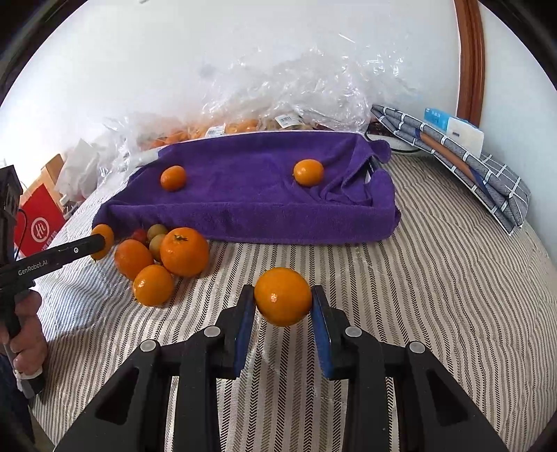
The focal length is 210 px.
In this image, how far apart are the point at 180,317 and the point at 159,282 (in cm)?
3.1

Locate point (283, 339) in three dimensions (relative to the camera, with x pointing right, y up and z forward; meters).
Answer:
(0.002, -0.067, 0.128)

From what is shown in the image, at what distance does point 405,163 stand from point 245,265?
300 millimetres

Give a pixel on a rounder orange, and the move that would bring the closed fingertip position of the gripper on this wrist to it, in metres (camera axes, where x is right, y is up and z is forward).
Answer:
(283, 296), offset (0.000, 0.008, -0.029)

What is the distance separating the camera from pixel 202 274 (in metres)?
0.17

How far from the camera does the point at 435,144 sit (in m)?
0.24

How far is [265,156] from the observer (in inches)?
12.51

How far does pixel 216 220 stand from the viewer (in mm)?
184

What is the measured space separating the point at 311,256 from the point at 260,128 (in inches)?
12.47

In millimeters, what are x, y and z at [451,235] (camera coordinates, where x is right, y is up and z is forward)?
(179, 0, 175)

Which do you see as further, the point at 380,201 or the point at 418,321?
the point at 380,201

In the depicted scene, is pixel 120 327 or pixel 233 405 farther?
pixel 120 327

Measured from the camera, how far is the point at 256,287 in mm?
109

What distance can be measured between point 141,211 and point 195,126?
0.34 meters

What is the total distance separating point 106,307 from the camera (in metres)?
0.15

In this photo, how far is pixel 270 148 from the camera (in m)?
0.33

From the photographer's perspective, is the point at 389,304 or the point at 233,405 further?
the point at 389,304

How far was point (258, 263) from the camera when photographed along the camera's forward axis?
17.8 cm

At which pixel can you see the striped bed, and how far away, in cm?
(435, 296), 13.3 cm
